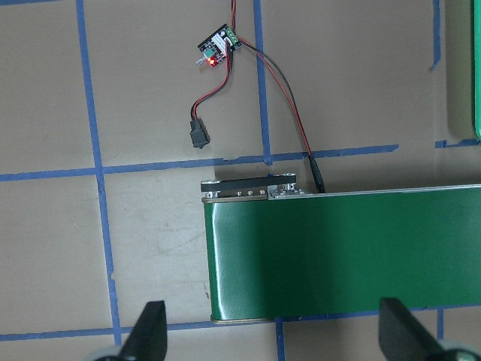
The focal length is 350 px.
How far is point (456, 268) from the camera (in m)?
0.436
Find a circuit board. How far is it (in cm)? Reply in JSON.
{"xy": [213, 47], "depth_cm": 47.3}
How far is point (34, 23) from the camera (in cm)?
47.2
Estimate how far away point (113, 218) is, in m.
0.501
